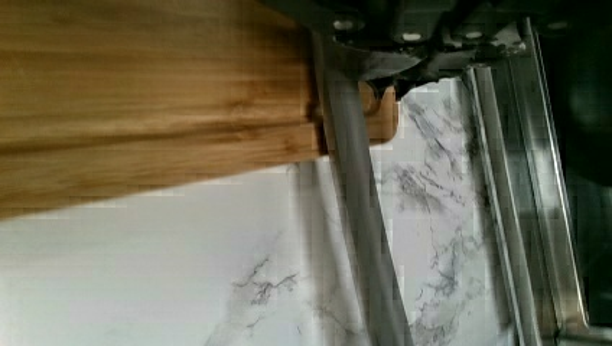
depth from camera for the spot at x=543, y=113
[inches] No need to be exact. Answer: 12 inches
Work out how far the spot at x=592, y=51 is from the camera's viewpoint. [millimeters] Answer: 290 millimeters
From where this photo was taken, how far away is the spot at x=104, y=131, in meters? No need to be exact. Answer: 0.12 meters
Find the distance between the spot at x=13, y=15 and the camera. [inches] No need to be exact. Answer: 4 inches
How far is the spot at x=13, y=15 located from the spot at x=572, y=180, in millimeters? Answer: 368 millimeters
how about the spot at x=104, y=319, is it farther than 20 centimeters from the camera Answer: no
